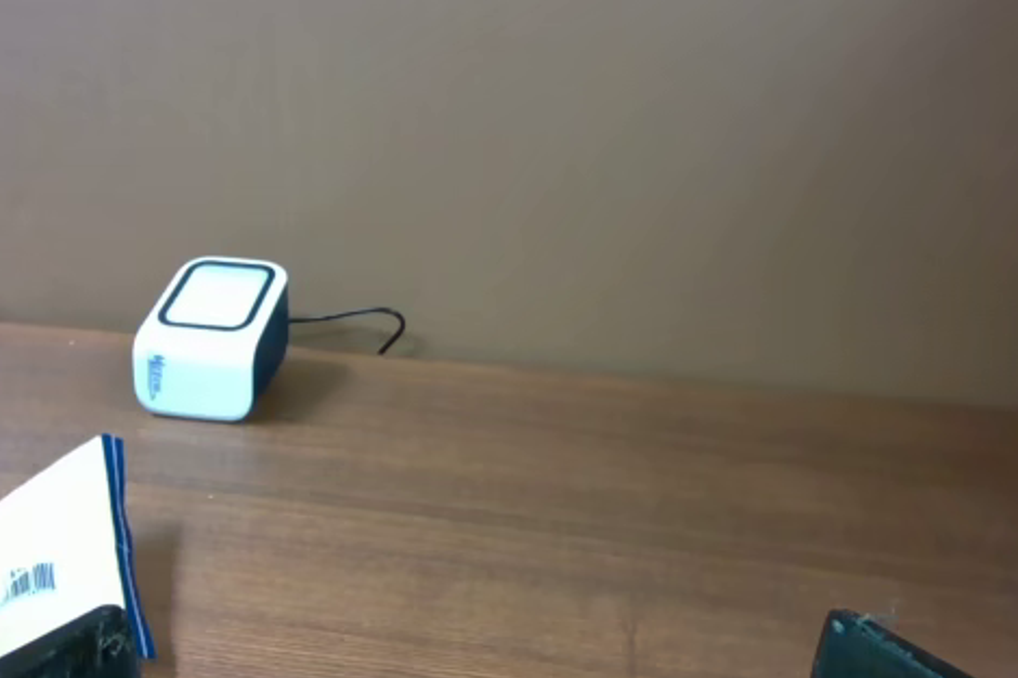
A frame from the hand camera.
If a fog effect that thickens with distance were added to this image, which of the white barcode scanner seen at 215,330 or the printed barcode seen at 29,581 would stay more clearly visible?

the printed barcode

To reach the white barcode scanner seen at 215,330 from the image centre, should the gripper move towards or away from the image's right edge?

away from

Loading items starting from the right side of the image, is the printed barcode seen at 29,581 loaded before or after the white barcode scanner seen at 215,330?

after

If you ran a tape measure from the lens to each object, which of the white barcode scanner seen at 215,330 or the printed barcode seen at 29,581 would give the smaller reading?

the printed barcode

